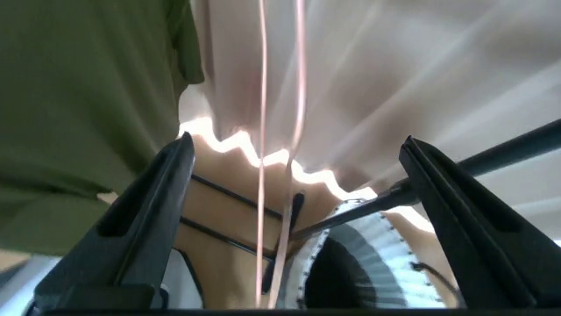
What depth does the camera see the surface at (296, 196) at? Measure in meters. Its depth is about 1.077 m.
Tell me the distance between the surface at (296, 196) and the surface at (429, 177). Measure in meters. About 0.938 m.
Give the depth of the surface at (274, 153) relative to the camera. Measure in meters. Depth: 1.068 m.
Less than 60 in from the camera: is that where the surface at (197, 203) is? yep
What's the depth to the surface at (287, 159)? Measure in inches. About 42.5 in.
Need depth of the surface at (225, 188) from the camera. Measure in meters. 1.032 m or so.
